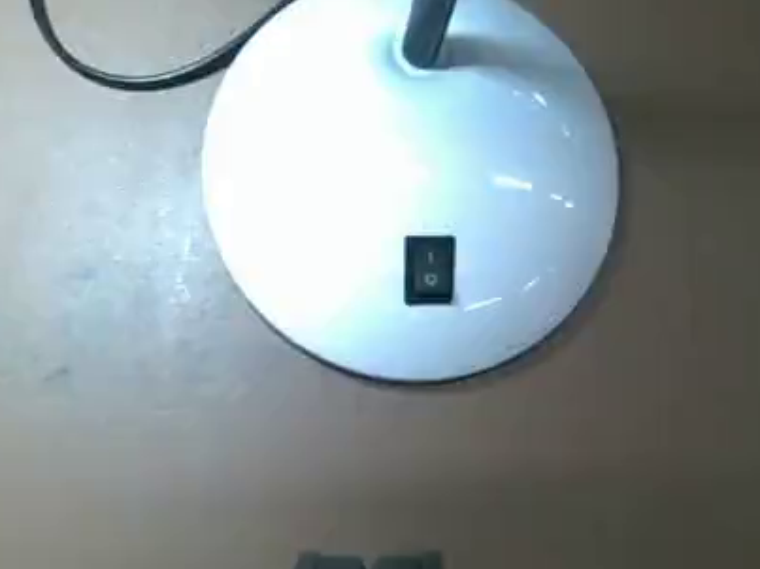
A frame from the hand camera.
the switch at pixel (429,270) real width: 0.015 metres
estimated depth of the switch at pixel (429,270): 0.220 metres
